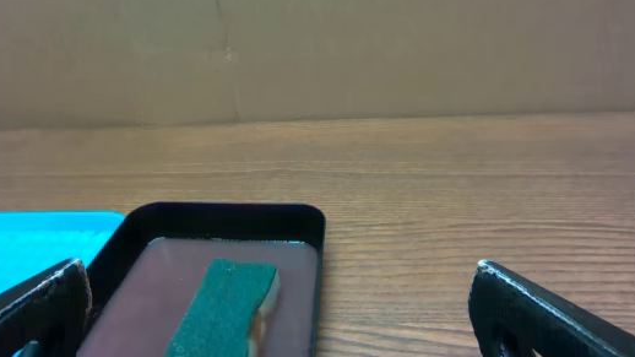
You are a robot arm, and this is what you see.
Give me the fingertip distance to the green sponge. [inches] A rough figure will do.
8in, roughly.

